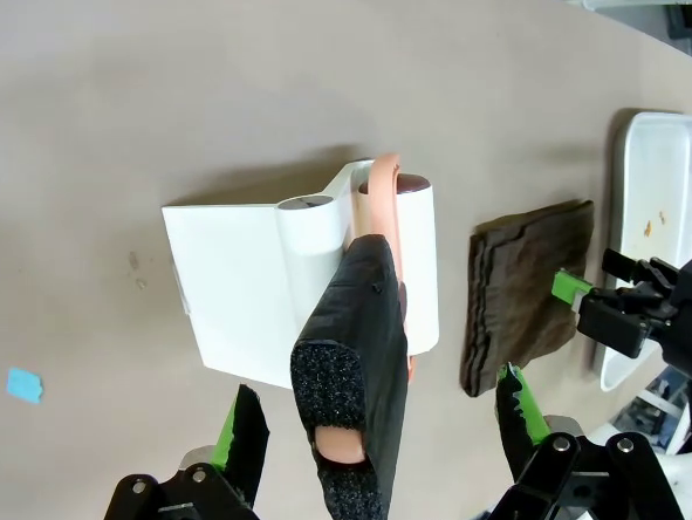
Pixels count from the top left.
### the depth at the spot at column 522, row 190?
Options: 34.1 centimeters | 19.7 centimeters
34.1 centimeters

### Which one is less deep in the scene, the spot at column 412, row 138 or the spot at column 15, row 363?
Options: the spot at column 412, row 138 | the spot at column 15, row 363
the spot at column 15, row 363

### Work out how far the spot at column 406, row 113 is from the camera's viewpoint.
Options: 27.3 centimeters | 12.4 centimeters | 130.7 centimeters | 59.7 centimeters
27.3 centimeters

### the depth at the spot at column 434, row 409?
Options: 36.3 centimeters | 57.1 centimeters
36.3 centimeters

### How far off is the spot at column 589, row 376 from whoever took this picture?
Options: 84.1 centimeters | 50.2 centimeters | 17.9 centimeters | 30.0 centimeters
50.2 centimeters

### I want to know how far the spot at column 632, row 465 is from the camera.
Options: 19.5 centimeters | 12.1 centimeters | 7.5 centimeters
7.5 centimeters

